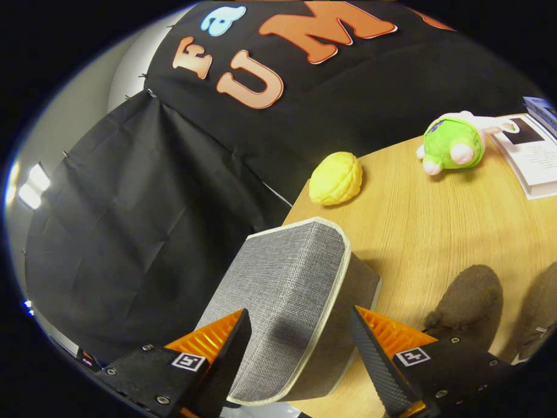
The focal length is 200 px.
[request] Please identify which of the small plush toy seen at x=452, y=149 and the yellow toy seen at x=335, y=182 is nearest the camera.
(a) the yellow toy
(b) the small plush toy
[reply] b
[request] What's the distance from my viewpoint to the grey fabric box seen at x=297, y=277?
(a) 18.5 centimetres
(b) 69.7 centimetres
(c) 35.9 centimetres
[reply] a
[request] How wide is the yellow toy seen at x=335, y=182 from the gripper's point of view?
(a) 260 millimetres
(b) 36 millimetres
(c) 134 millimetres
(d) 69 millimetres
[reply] c
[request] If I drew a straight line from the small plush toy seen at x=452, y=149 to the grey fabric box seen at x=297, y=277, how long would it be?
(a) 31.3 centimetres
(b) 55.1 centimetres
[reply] a
